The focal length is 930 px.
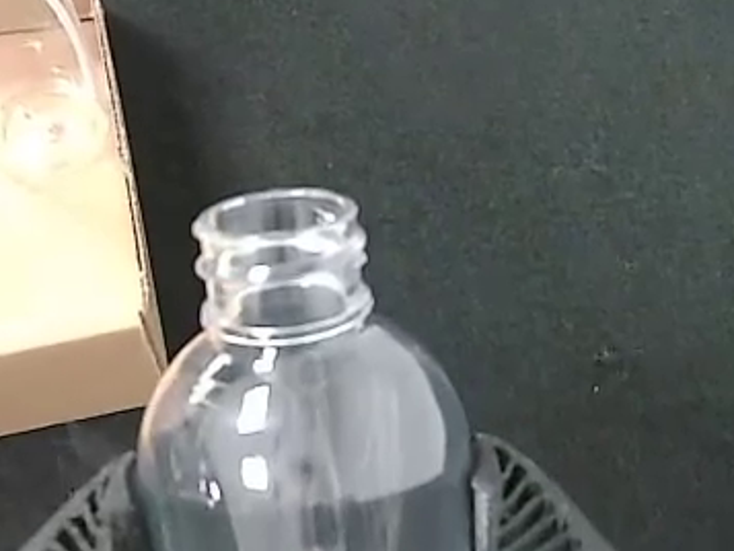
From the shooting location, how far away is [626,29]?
33.1cm

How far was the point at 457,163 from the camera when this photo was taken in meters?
0.304

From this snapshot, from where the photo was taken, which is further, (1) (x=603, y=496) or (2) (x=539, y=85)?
(2) (x=539, y=85)

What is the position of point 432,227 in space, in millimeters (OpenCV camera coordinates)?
(20, -15, 292)

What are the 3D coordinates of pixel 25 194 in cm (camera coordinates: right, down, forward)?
(-10.8, -2.6, 29.5)

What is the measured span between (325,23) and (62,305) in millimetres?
134

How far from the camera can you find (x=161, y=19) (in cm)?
33.0

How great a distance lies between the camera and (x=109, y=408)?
256 millimetres

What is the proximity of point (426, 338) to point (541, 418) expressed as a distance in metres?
0.040

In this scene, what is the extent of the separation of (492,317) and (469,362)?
1.6cm

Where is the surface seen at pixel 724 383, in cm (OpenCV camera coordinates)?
(10.2, 3.1, 26.9)

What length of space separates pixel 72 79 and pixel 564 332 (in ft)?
0.588

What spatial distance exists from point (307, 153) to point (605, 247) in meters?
0.099

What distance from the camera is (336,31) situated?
32.8cm

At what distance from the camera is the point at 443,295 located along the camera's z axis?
28.1cm

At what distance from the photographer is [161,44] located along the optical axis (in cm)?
32.5

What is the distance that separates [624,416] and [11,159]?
20.5 centimetres

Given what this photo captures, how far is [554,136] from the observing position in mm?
309

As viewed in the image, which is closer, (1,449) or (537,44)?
(1,449)

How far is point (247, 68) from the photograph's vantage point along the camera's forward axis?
0.320 metres
